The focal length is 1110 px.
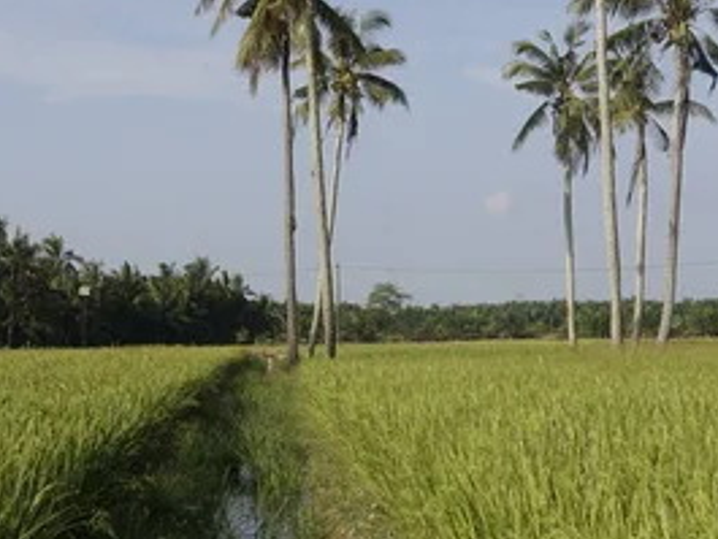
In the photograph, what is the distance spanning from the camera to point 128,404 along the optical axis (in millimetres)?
10262

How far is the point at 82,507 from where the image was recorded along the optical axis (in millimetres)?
6590

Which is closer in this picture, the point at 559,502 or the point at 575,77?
the point at 559,502

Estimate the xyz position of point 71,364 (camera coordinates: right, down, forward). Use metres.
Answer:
(-5.15, 1.69, 19.89)

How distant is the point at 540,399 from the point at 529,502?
5.59 meters

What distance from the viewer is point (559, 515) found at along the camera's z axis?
4.06 metres

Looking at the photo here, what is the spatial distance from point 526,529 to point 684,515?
64 cm

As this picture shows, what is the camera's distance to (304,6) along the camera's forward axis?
2624 centimetres

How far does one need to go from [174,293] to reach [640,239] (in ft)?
130

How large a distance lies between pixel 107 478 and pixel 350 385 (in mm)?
7439

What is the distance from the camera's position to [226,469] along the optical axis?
11.5m

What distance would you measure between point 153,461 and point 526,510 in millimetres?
6621

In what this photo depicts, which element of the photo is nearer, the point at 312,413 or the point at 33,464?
the point at 33,464

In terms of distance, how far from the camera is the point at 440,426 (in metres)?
8.00

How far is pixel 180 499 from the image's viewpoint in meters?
9.03

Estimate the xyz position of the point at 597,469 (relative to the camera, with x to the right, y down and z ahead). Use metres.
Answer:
(1.06, 0.89, 5.04)

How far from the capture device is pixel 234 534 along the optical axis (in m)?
8.23

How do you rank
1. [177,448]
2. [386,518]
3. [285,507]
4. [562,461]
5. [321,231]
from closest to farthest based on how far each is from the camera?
[562,461] → [386,518] → [285,507] → [177,448] → [321,231]

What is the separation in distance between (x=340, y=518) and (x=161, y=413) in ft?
13.4

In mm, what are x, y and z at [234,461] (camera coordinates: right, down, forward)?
(-1360, 2083, 12180)

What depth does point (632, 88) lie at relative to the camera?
3542 centimetres

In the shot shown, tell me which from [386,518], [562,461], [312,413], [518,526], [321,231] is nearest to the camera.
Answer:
[518,526]

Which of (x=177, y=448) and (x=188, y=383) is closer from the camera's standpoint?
(x=177, y=448)
